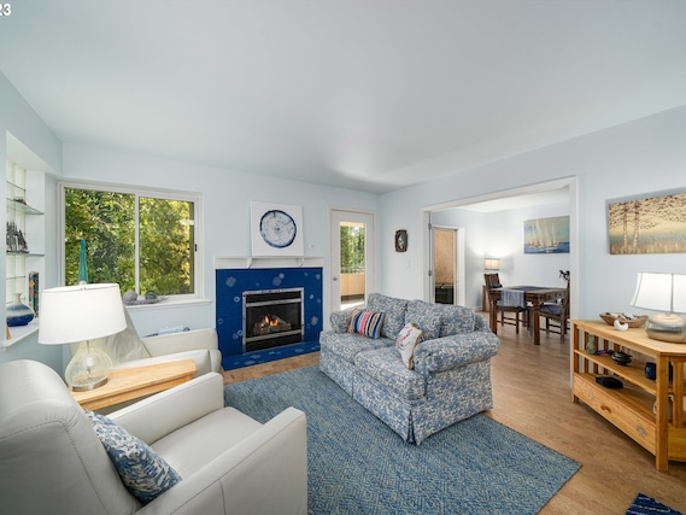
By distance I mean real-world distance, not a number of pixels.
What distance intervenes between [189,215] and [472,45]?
340 centimetres

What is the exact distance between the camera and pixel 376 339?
9.60 ft

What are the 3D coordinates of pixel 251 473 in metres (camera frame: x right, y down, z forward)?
(-0.33, 0.77, 1.05)

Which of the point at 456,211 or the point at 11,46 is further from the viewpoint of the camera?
the point at 456,211

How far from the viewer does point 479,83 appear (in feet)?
6.38

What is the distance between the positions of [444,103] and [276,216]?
2.63m

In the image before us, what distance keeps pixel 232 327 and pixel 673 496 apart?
3927 millimetres

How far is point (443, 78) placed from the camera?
1.89 metres

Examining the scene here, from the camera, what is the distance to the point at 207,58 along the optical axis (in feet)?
5.52

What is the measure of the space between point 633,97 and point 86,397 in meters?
3.94

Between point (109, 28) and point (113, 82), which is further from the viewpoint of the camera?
point (113, 82)

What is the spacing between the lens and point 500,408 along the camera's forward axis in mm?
2472

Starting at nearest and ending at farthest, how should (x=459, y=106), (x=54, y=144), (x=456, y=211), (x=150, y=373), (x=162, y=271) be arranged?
(x=150, y=373) < (x=459, y=106) < (x=54, y=144) < (x=162, y=271) < (x=456, y=211)

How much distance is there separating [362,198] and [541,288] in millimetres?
3376

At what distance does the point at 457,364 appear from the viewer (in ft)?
6.88

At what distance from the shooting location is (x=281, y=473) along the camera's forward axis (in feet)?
3.86

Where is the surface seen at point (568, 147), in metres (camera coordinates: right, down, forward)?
(2.20, -1.07, 2.87)

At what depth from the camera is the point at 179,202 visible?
11.9 ft

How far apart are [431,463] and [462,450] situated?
0.88 ft

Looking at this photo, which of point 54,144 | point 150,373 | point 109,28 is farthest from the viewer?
point 54,144

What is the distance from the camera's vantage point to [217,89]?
6.54 feet

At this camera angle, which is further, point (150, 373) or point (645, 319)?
point (645, 319)

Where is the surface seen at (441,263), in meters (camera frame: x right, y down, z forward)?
(2.26, 0.14, 6.70)
